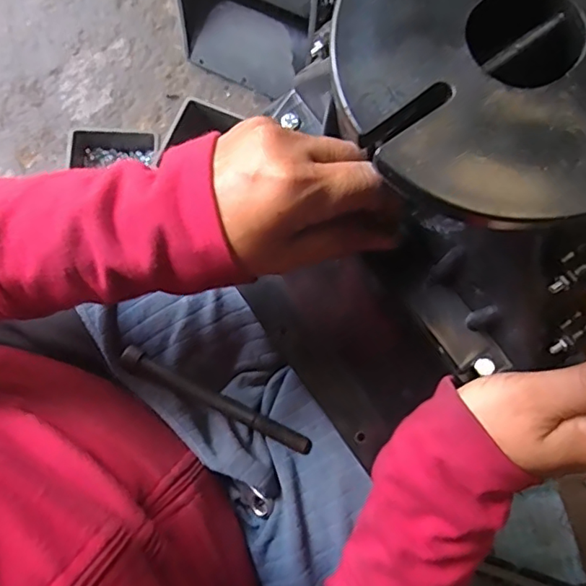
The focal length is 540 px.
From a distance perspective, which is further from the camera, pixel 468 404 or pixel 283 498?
pixel 283 498

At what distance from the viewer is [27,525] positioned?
0.22m

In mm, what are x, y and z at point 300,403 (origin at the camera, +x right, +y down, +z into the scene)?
(5, 78, 383)

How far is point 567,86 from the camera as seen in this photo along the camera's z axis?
0.16 metres

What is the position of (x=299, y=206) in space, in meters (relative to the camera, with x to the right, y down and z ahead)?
(0.003, -0.037, 0.235)

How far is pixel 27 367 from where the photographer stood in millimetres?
364

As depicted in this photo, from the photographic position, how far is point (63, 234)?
0.843 ft

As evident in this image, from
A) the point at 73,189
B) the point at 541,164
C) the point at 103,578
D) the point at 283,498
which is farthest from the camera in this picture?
the point at 283,498

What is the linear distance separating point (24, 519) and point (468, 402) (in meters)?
0.20

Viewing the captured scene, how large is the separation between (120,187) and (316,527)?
0.818ft

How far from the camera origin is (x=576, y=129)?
0.16 meters

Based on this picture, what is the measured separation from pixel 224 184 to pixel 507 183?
12.6 cm

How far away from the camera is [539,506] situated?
0.79m

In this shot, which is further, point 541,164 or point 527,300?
point 527,300

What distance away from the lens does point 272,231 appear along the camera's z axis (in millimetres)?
242

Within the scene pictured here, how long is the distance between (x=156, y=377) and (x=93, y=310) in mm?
67

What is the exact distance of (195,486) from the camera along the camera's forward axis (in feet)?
1.13

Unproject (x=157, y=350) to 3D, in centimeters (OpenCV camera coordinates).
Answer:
(-9.7, 4.1, 39.1)

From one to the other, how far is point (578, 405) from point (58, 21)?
3.527ft

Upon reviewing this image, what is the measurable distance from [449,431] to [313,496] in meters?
0.13

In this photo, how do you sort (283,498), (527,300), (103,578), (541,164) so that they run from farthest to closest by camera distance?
1. (283,498)
2. (527,300)
3. (103,578)
4. (541,164)

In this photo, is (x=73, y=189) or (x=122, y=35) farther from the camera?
(x=122, y=35)

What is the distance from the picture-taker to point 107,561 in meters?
0.22
